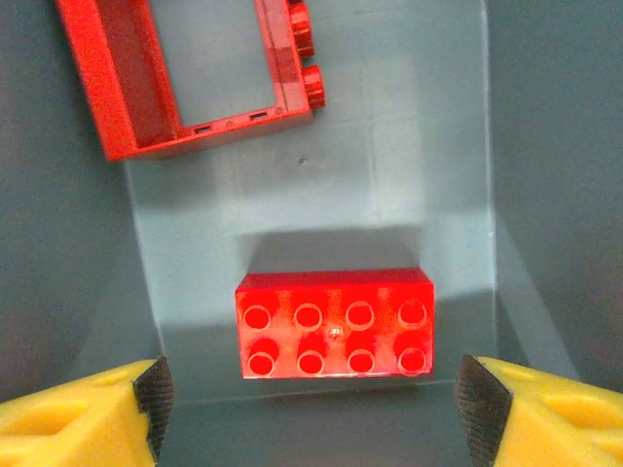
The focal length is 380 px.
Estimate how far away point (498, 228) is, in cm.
13.0
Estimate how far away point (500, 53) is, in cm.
11.4
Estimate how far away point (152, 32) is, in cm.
12.2
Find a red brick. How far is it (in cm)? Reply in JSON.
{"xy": [334, 324], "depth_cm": 12.0}
